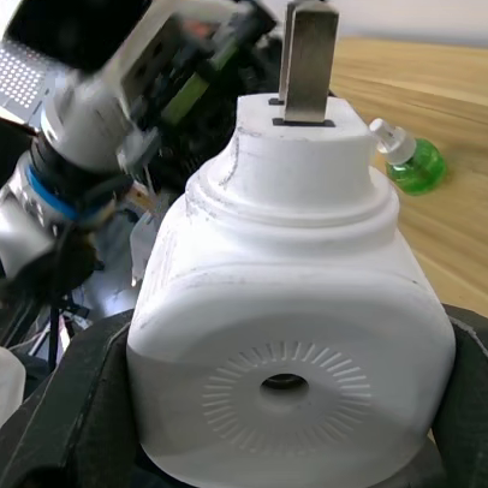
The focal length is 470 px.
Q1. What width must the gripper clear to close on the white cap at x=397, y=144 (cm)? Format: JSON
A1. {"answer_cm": 2.5}

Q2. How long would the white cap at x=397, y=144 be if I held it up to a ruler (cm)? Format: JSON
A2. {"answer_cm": 4.6}

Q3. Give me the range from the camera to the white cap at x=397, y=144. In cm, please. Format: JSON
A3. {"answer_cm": 39.5}

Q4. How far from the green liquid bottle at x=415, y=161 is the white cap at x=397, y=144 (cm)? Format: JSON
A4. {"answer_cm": 2.4}

